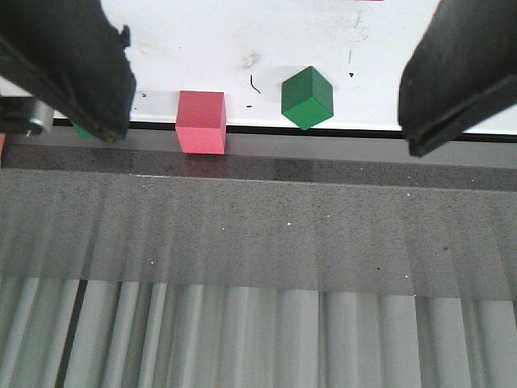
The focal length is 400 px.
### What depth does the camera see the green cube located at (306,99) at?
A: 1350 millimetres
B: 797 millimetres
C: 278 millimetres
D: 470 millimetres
D

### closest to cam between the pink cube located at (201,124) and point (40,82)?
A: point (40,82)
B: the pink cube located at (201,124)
A

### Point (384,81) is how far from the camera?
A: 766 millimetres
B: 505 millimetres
B

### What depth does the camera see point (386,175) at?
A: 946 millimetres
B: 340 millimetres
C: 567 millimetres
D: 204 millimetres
C

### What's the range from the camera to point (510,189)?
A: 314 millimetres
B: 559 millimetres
B

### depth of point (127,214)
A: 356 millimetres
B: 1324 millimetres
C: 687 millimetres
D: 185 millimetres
C

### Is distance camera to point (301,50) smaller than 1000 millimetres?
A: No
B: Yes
B

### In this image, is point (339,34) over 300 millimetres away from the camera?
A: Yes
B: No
A

